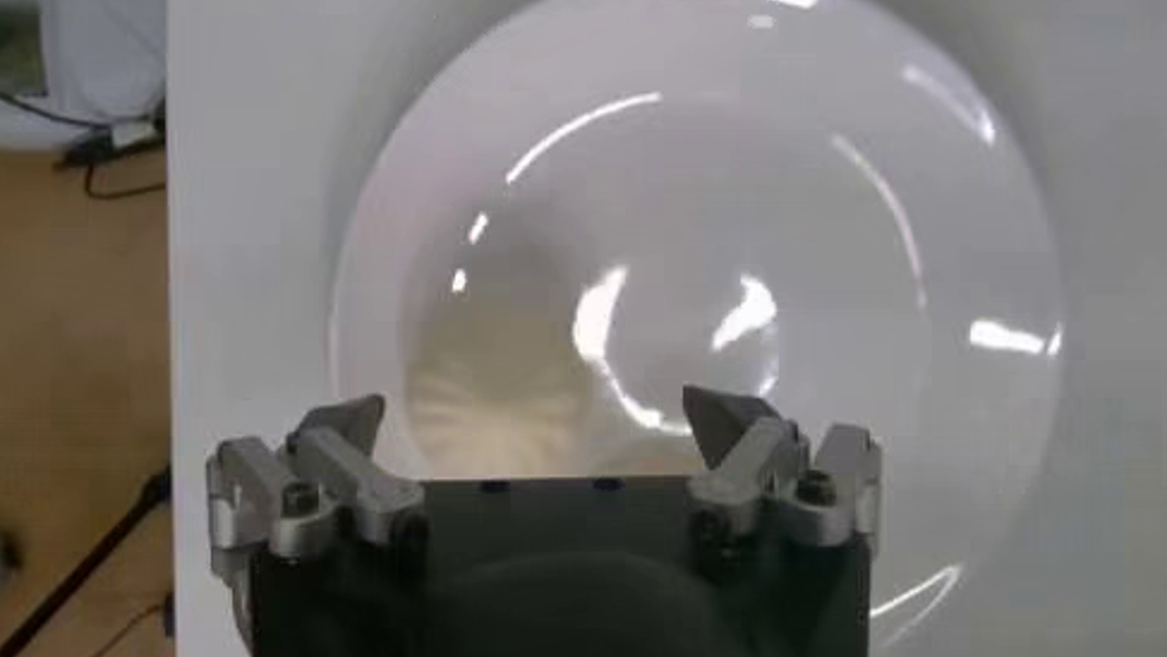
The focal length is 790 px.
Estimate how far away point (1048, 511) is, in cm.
37.1
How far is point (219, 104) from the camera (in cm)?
34.9
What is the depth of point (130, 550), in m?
1.138
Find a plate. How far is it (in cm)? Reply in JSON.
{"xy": [698, 190], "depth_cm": 35.4}
